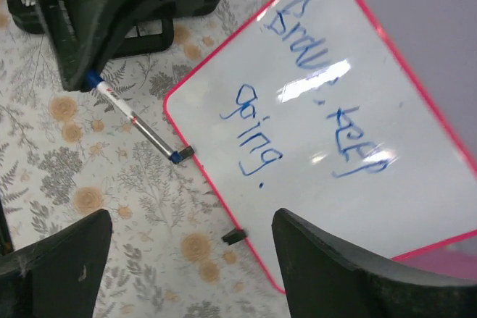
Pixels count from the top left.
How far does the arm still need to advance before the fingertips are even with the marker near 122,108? 13.7 cm
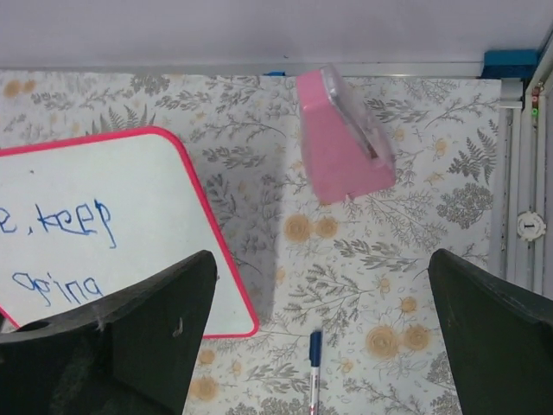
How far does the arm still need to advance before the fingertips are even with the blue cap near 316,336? 9.8 cm
